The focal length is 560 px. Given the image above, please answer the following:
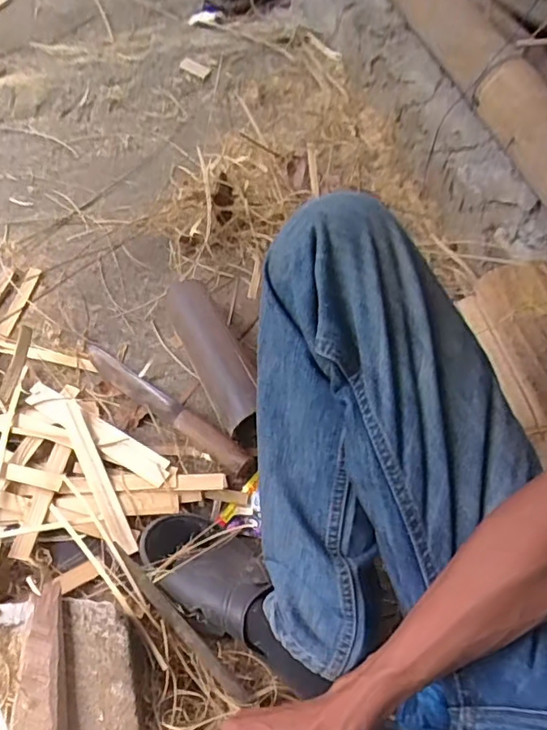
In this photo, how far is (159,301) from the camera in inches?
33.87

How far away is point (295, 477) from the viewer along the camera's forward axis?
496mm

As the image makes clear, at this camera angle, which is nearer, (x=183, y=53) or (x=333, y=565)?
(x=333, y=565)

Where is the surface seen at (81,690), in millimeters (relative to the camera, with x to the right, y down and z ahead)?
(-187, 319, 471)

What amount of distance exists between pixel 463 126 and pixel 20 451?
829 mm

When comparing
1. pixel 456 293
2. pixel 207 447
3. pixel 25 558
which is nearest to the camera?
pixel 25 558

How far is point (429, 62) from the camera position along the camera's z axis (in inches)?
42.25

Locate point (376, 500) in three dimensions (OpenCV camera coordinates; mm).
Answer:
(80, 115, 448)

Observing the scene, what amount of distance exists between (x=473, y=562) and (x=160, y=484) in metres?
0.40

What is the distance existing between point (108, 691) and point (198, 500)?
26.0 cm

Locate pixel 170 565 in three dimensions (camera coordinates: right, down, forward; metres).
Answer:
(-0.117, 0.231, 0.588)

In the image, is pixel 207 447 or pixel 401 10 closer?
pixel 207 447

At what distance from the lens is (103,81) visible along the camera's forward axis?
115.6 cm

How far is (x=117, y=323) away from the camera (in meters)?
0.84

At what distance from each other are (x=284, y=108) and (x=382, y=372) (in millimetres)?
885

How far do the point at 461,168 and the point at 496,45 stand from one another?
6.07 inches

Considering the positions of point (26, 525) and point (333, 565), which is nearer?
point (333, 565)

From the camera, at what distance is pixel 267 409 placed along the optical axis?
19.88 inches

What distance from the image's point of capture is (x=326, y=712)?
0.38 metres

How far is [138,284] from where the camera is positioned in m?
0.90

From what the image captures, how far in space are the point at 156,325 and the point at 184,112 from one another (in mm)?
485

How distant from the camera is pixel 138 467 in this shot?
0.69 metres

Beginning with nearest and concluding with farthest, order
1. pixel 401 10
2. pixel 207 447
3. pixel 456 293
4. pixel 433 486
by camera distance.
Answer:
pixel 433 486 < pixel 207 447 < pixel 456 293 < pixel 401 10
